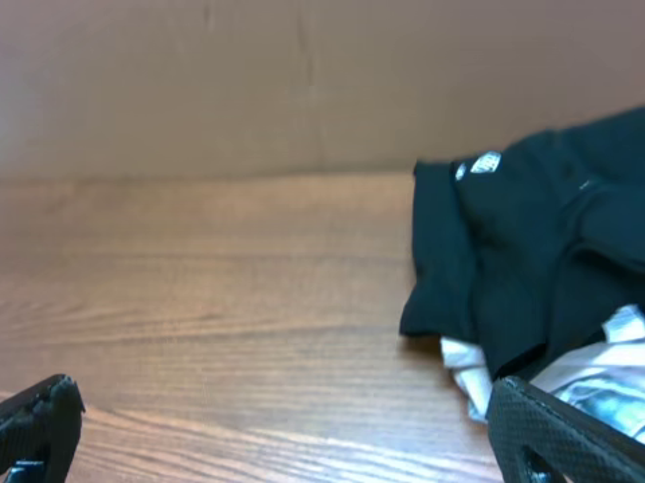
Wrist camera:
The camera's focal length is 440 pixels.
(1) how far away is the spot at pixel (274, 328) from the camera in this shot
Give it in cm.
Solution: Around 47.3 cm.
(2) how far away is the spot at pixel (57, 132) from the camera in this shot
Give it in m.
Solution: 0.637 m, roughly.
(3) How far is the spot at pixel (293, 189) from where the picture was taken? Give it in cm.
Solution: 63.0 cm, roughly.
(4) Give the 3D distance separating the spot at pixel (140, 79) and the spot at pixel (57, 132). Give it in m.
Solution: approx 0.196 m
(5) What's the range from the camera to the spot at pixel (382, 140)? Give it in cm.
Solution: Around 59.9 cm.
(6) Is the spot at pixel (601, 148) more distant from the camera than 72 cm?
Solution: no
